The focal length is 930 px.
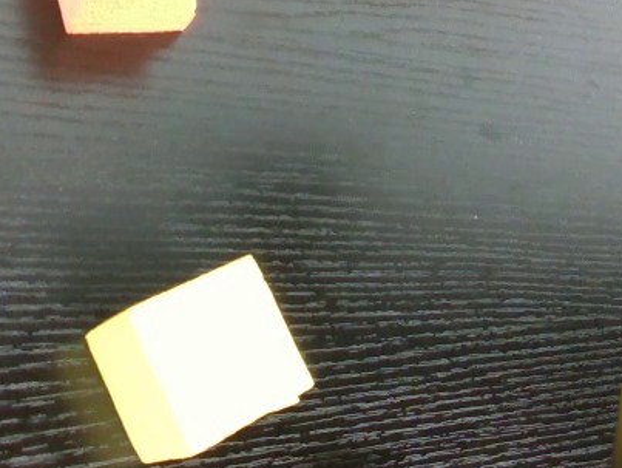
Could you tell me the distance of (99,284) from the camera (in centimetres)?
25.0

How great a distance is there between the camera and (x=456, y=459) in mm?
288

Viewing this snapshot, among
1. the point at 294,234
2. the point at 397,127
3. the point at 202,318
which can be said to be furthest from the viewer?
the point at 397,127

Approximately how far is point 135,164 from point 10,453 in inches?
3.31

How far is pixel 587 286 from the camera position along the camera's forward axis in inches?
13.24

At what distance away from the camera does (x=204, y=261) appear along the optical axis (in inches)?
10.51

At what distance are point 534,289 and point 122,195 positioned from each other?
0.485ft

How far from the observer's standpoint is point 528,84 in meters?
0.353

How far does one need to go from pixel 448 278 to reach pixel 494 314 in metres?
0.021

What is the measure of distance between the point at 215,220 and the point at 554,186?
13.8 cm

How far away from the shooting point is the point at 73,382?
240 millimetres

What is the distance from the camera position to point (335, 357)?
0.279 m

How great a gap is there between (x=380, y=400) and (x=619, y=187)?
14.3 cm

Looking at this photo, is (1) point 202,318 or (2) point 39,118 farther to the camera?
(2) point 39,118

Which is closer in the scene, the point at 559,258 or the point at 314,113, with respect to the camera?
the point at 314,113

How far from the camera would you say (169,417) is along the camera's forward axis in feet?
0.718

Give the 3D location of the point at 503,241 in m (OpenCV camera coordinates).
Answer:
(0.067, 0.003, 0.324)

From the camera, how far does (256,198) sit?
0.923 ft

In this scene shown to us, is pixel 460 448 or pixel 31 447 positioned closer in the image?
pixel 31 447

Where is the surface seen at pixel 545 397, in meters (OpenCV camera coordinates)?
(0.078, 0.055, 0.312)

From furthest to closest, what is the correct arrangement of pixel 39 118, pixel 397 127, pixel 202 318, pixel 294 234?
1. pixel 397 127
2. pixel 294 234
3. pixel 39 118
4. pixel 202 318

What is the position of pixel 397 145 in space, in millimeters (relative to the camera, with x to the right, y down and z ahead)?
(29, -30, 314)
